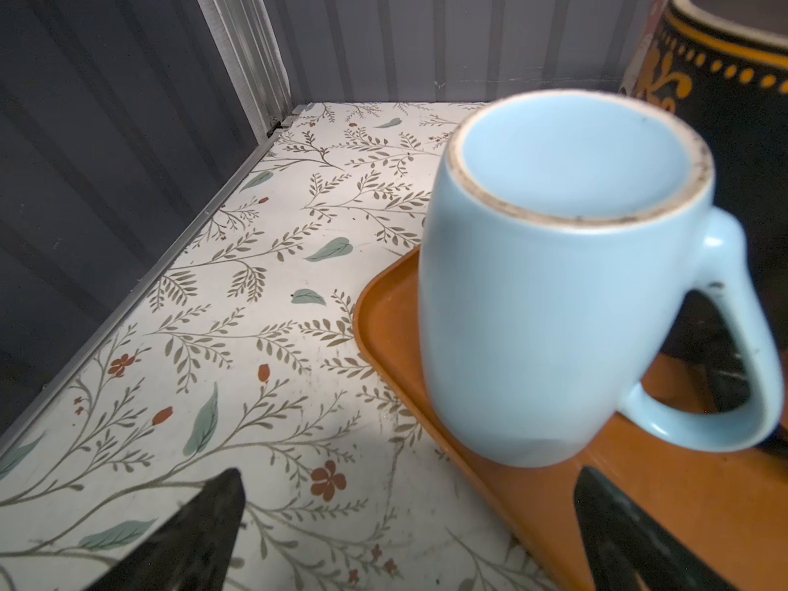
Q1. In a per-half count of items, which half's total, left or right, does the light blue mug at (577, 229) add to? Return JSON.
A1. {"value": "right"}

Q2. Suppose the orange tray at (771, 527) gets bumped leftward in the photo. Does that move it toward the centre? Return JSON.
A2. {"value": "yes"}

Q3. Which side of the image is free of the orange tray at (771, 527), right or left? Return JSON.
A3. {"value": "left"}

